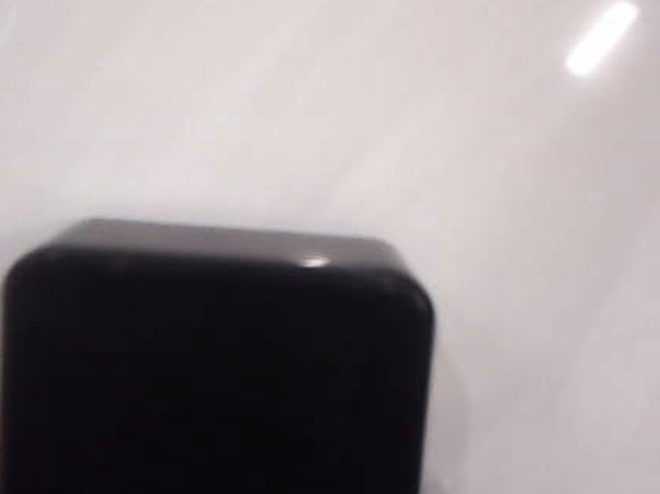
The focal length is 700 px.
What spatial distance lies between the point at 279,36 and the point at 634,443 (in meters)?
0.09

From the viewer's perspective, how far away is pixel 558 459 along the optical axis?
4.68 inches

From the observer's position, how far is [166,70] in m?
0.10

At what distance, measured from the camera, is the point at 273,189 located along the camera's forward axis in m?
0.10

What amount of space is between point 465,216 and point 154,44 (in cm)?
5.3

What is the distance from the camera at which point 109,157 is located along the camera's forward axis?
3.87 inches

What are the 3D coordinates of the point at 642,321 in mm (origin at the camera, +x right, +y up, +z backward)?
(49, -12, -117)

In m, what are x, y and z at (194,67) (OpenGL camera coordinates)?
(-0.019, 0.025, -0.097)

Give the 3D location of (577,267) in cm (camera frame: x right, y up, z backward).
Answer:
(3.8, -0.3, -11.4)

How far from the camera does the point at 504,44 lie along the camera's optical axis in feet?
0.34

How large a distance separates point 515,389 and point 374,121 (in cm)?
4.9

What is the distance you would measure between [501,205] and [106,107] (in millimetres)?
60

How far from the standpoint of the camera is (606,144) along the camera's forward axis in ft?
0.36

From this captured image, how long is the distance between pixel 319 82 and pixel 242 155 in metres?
0.01

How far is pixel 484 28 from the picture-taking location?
0.10 m

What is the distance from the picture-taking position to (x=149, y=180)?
0.10 metres

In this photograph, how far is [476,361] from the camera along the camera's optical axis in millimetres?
114
